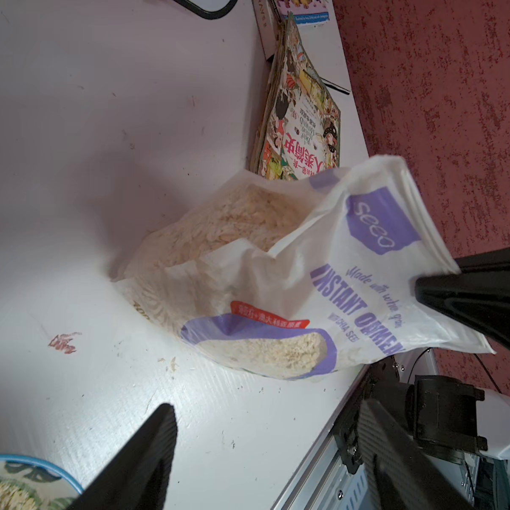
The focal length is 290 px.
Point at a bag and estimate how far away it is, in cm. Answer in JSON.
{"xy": [335, 224], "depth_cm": 11.4}
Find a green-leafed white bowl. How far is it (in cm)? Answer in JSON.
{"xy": [34, 475], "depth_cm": 13.5}
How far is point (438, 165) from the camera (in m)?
0.57
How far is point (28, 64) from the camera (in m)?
0.20
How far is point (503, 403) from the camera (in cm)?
32.0
